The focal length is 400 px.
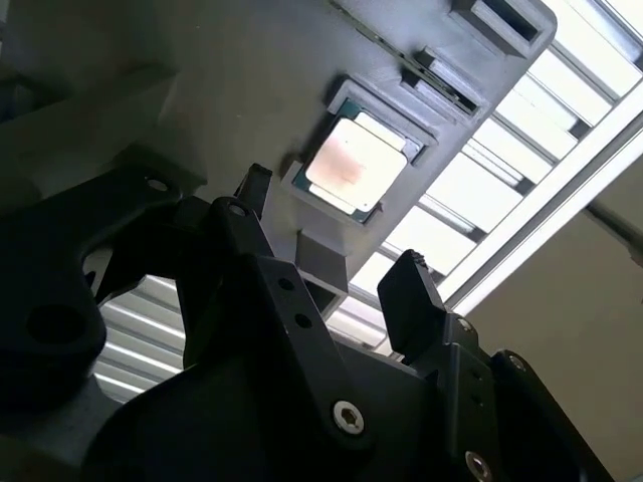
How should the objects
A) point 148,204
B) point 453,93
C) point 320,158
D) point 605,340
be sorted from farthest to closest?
point 605,340, point 320,158, point 453,93, point 148,204

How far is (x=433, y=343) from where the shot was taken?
11.2cm

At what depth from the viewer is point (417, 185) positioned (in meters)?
0.223

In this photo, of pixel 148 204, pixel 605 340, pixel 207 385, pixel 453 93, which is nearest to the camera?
pixel 207 385

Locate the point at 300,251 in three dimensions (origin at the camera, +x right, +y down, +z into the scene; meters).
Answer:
(-0.011, 0.006, 0.223)

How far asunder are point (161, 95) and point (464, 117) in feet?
0.469

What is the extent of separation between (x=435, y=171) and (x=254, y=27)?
4.62 inches

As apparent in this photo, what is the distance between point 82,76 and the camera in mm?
192

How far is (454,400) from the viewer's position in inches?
3.16

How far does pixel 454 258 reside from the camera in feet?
0.851

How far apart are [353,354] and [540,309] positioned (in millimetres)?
1447

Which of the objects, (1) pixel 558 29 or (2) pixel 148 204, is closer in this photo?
(2) pixel 148 204

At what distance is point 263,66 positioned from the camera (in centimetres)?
19.1

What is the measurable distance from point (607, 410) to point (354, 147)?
2.003 metres

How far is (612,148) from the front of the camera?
0.727 ft

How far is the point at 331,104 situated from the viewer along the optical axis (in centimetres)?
19.0

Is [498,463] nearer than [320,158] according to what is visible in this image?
Yes

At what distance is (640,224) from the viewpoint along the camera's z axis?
414 mm

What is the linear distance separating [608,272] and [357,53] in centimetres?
139.0

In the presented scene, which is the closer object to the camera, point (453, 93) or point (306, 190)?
point (453, 93)

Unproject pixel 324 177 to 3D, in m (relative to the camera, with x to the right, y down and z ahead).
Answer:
(0.002, -0.033, 0.206)

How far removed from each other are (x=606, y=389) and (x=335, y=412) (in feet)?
6.399

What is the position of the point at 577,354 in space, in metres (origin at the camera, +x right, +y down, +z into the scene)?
(0.937, 0.419, 1.437)
